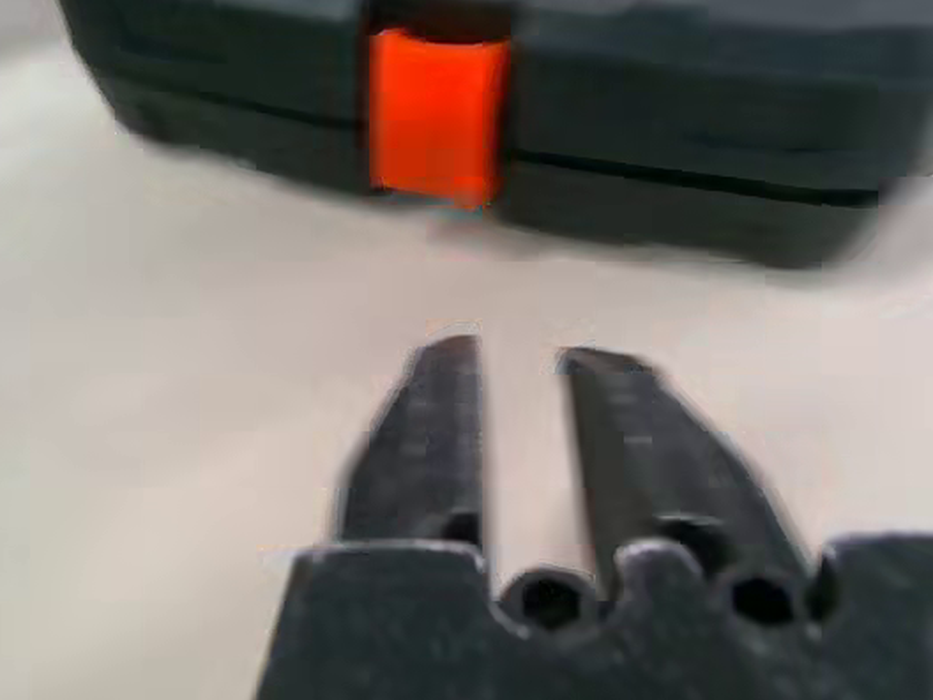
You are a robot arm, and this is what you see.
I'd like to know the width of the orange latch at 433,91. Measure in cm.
around 3.0 centimeters
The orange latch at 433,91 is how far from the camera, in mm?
around 156 millimeters
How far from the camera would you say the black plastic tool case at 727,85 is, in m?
around 0.147 meters
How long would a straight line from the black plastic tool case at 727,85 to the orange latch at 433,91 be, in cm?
around 6.3 centimeters
